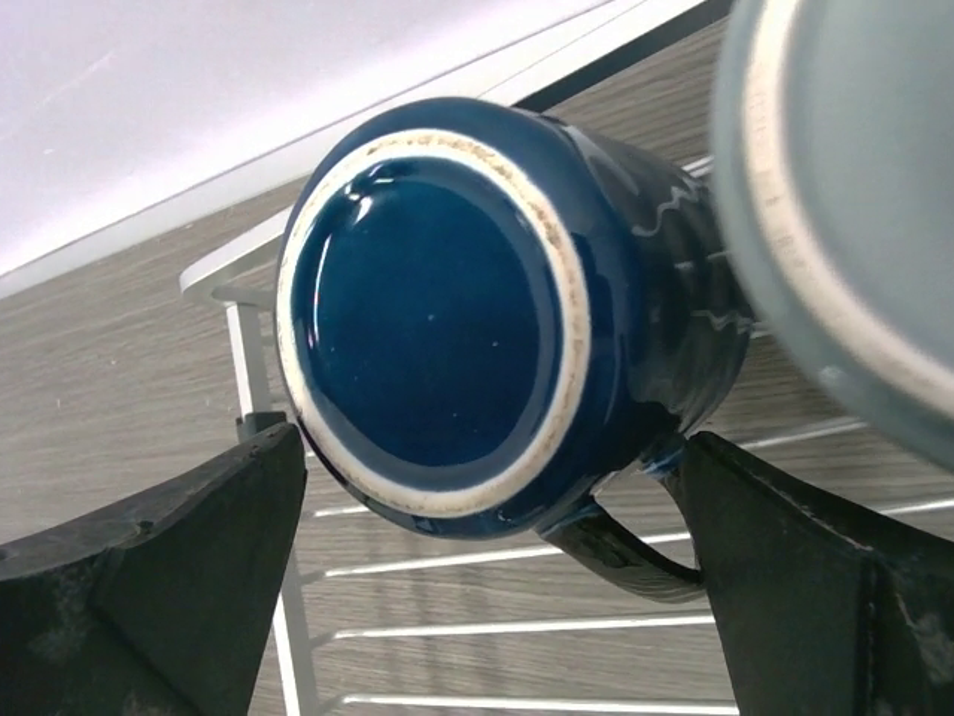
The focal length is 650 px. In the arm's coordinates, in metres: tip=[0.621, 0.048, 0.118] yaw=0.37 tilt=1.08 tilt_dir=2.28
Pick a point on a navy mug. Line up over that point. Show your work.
Navy mug: at (513, 316)
Where the gripper would land: (490, 444)
Error right in the picture ≈ 0.030 m
Error up in the picture ≈ 0.020 m
Picture right, in the arm's axes = (cos(yaw), sin(yaw)) = (cos(0.37), sin(0.37)) = (0.932, 0.362)
Picture up, in the arm's axes = (-sin(yaw), cos(yaw)) = (-0.362, 0.932)
Move = error right · picture right + error up · picture up = 0.030 · (0.932, 0.362) + 0.020 · (-0.362, 0.932) = (0.021, 0.029) m
Target = tip + move = (0.621, 0.048) + (0.021, 0.029) = (0.642, 0.077) m
Length of the move = √(0.021² + 0.029²) = 0.036 m
Lined up to begin with (within 0.02 m)? 0.036 ≥ 0.02, so no
